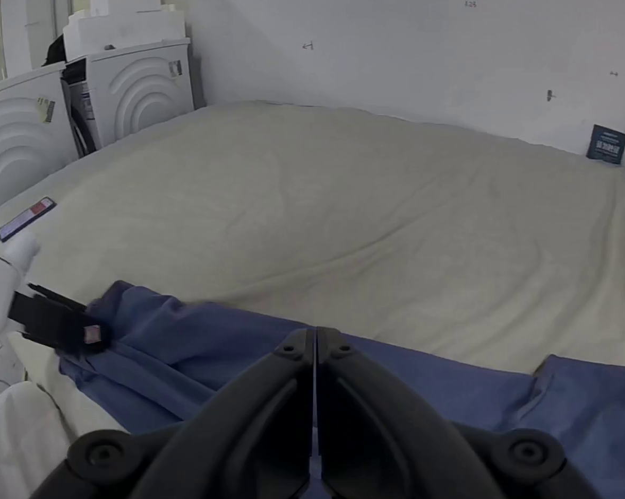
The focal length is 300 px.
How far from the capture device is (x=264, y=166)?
62.3 cm

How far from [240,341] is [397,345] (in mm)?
152

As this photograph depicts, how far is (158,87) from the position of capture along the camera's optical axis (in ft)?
3.527

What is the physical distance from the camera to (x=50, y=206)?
521mm

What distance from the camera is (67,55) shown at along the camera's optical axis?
2.452 feet

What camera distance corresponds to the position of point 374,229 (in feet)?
1.434

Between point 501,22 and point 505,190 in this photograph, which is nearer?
point 505,190

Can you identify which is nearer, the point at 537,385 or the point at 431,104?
the point at 537,385

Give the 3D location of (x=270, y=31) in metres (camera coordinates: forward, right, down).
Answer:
(1.065, -0.186, -0.941)

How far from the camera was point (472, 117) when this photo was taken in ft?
3.141

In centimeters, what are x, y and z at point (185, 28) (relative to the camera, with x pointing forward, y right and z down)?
(119.5, -67.9, -113.7)

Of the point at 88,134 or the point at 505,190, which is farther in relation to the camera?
the point at 88,134

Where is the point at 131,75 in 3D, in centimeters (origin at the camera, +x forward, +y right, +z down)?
(92.7, -73.8, -67.6)

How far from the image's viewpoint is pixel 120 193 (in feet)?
1.816

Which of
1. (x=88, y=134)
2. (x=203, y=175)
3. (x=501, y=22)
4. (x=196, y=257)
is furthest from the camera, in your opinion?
(x=88, y=134)

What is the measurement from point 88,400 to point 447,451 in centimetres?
33.2

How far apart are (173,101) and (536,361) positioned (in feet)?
4.970

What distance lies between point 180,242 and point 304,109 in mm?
826

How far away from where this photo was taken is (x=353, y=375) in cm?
8.0

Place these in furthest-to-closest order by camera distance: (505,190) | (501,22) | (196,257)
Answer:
(501,22) → (505,190) → (196,257)

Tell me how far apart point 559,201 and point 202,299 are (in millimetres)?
674

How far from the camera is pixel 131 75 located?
0.928 metres

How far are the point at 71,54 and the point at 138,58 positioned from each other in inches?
11.58
